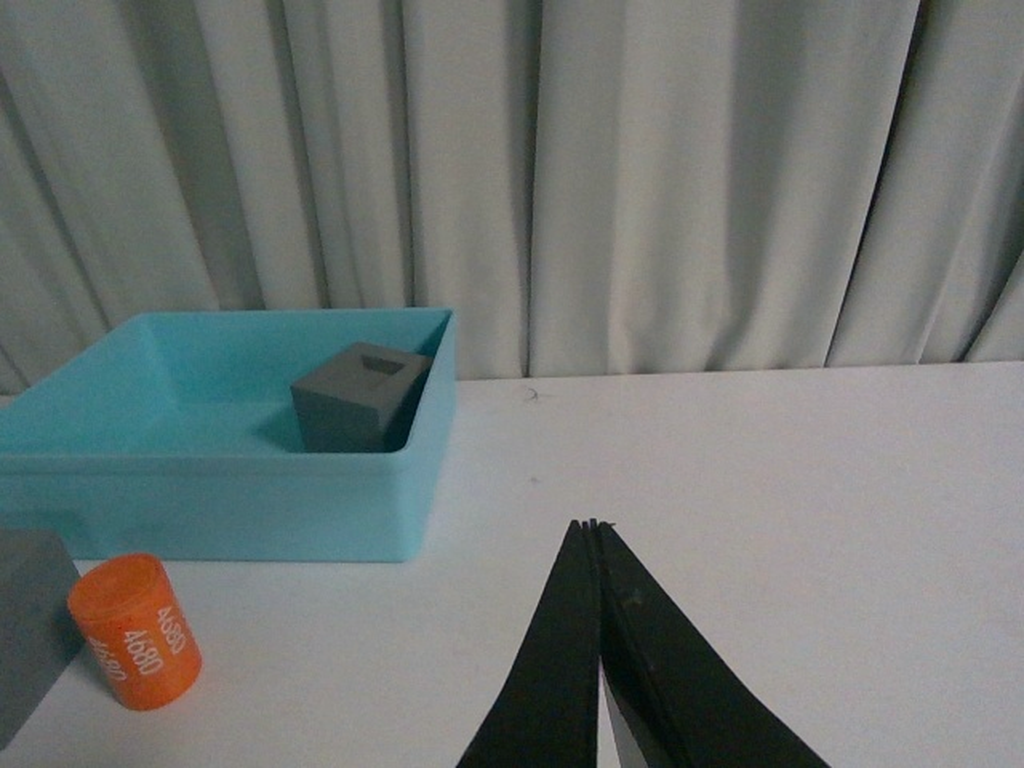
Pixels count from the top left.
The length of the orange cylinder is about 9.0cm.
